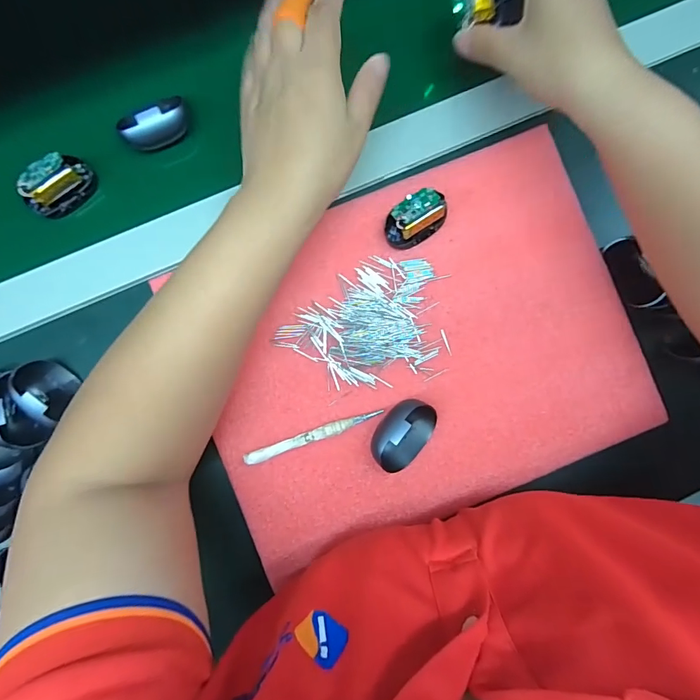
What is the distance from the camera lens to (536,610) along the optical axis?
7.94 inches

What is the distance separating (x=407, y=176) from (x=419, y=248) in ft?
0.208

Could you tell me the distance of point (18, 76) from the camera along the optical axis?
53.2cm

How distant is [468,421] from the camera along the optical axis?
0.339 m

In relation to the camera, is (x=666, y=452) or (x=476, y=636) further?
(x=666, y=452)

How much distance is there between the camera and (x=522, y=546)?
0.766ft

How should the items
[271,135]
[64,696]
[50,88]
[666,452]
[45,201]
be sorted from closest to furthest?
1. [64,696]
2. [271,135]
3. [45,201]
4. [666,452]
5. [50,88]

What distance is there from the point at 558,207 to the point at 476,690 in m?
0.335

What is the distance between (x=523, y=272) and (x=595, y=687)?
272mm

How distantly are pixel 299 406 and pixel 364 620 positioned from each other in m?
0.160

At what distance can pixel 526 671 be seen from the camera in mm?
187

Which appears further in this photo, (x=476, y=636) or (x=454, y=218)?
(x=454, y=218)

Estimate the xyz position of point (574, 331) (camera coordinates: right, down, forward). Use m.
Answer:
(0.184, -0.015, 0.344)

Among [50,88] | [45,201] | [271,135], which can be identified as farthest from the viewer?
[50,88]

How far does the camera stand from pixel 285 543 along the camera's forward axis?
0.330 m

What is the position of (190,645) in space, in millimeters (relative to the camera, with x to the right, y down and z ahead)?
(-74, 139, 199)

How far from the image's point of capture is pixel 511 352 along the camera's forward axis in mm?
343

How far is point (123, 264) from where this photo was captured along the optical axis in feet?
1.136

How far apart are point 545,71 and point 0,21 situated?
1.957 ft

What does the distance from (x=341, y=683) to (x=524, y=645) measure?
8.6 cm

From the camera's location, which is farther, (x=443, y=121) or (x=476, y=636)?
(x=443, y=121)

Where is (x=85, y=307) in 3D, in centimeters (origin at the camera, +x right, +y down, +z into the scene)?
(-20.9, -3.3, 34.1)

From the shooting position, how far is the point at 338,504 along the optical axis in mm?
332
